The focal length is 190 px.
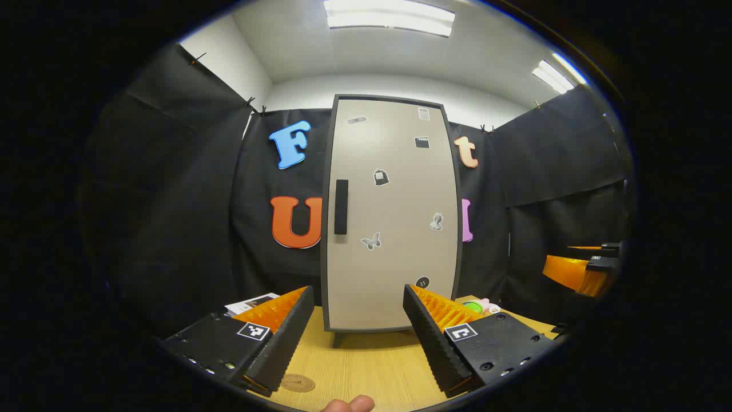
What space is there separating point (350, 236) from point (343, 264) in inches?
3.23

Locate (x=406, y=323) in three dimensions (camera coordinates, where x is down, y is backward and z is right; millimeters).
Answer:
(365, -406, 117)

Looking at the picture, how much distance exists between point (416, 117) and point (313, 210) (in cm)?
63.9

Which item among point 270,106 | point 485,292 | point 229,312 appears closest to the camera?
point 229,312

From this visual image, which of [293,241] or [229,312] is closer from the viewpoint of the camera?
[229,312]

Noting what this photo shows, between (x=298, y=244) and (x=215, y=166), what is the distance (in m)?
0.61

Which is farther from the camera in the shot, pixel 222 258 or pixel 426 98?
pixel 426 98

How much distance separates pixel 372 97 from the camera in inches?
19.88

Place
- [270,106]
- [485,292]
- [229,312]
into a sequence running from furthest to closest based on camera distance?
[270,106] > [485,292] > [229,312]

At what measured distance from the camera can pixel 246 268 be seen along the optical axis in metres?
0.75

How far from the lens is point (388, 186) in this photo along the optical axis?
1.488 ft

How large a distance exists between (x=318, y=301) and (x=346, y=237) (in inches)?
22.01

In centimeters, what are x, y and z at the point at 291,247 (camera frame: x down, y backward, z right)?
(21.4, -79.7, -34.3)

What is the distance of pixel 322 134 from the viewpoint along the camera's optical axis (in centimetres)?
99.0

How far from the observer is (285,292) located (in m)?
0.76

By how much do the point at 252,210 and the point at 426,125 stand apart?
87.1 centimetres

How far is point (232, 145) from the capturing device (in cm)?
74.7

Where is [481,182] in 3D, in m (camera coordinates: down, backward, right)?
(-0.177, -0.979, 0.744)

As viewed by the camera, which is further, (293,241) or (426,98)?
(426,98)

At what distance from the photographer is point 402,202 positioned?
17.65 inches

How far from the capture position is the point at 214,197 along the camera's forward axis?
0.66 m

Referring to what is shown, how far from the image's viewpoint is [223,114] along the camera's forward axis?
64.2 cm

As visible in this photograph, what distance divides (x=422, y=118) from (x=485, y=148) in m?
0.89
